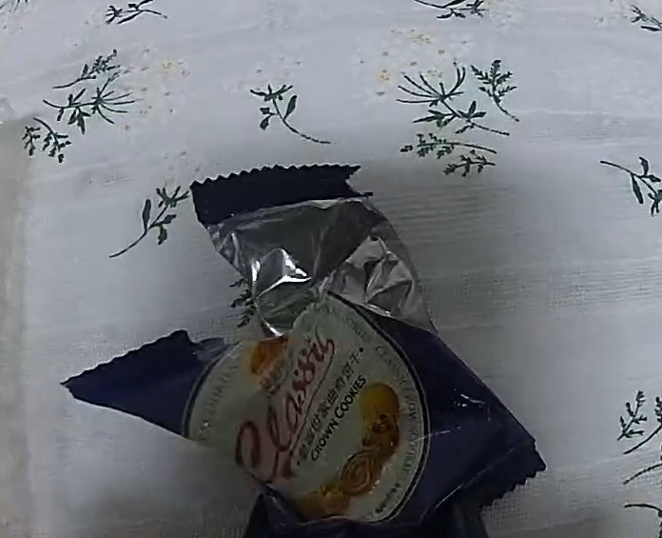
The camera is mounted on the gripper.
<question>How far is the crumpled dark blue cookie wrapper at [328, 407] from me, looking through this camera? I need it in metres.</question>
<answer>0.105 metres</answer>
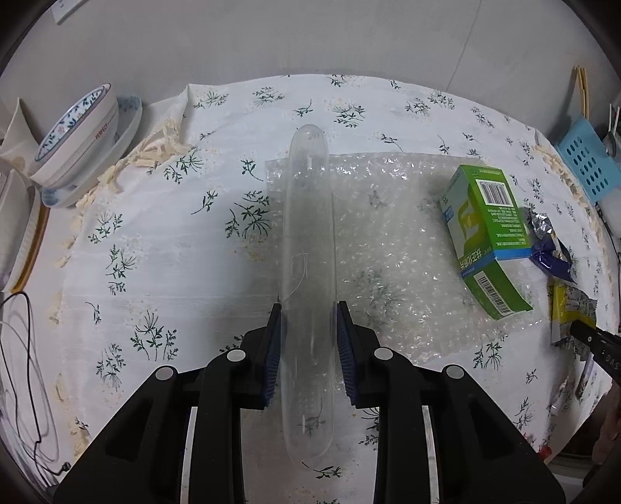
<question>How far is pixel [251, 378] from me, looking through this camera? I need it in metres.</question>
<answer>0.068 metres</answer>
